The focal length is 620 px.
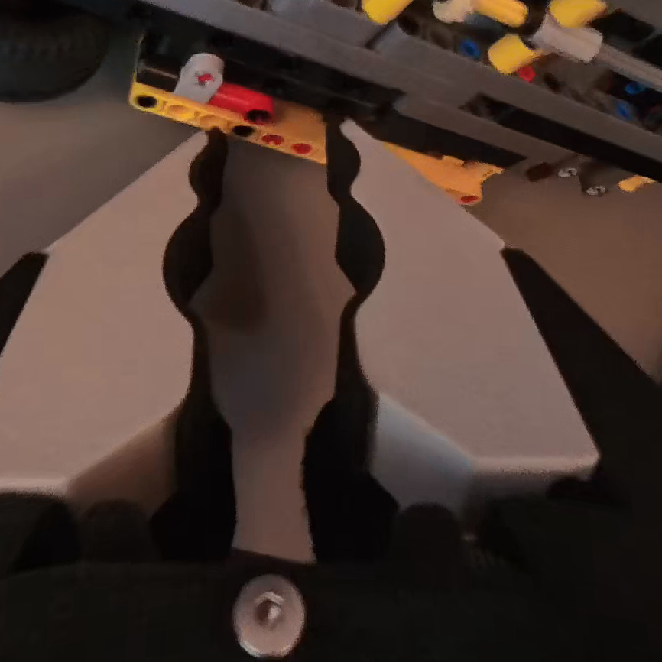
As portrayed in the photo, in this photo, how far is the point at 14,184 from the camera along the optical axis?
124mm

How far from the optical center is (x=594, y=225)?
218 mm

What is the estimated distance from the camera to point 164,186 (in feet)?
0.339

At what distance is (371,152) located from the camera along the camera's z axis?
0.373 ft

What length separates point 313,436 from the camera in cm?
16.1

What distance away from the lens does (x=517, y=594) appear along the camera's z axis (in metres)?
0.059
